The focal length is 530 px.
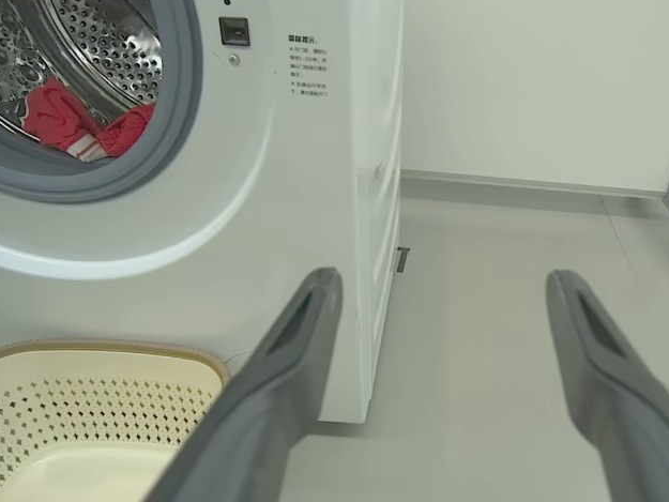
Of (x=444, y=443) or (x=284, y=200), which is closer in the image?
(x=284, y=200)

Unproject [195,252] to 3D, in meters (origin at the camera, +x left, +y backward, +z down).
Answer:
(0.120, -0.492, 0.001)

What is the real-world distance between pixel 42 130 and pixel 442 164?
0.69 metres

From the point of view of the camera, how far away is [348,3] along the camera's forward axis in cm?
35.4

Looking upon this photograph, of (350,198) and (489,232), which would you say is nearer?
(350,198)

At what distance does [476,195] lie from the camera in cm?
110.1

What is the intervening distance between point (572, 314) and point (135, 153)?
0.44 m

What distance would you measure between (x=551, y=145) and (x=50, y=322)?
0.83m

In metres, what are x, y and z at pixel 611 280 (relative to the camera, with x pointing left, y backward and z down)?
(-0.465, -0.834, 0.052)

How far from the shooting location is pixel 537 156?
0.98m

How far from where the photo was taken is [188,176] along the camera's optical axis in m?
0.47

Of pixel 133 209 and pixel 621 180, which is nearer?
pixel 133 209

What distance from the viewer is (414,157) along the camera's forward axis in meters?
1.04

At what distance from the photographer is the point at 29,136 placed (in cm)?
56.9

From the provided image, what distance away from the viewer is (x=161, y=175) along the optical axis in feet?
1.57

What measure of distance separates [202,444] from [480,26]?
3.060 ft

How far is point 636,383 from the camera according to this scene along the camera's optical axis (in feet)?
0.23

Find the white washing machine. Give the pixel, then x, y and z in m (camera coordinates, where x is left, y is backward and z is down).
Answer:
(274, 203), at (0.048, -0.450, -0.039)
